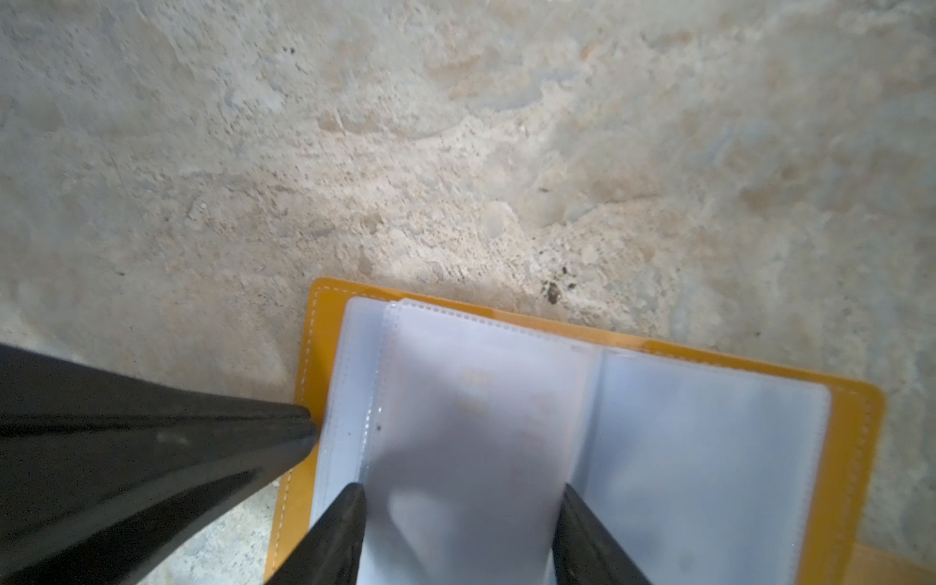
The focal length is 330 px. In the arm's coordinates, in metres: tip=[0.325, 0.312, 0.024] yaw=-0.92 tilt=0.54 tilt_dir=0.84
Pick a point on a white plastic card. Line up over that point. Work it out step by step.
White plastic card: pixel (476, 411)
Spot straight below the gripper: (447, 503)
Error right in the picture: about 0.008 m
Error up in the picture: about 0.025 m
Picture right, in the arm's axes = (cos(yaw), sin(yaw)) = (cos(-0.92), sin(-0.92)) = (0.606, -0.796)
Picture up, in the arm's axes = (-sin(yaw), cos(yaw)) = (0.796, 0.606)
Move = error right * picture right + error up * picture up = 0.008 * (0.606, -0.796) + 0.025 * (0.796, 0.606) = (0.025, 0.009) m
Target = tip + move = (0.325, 0.312) + (0.025, 0.009) = (0.350, 0.321) m
Length of the move = sqrt(0.025^2 + 0.009^2) = 0.027 m
Lined up before the move (within 0.02 m)? 0.027 >= 0.02, so no
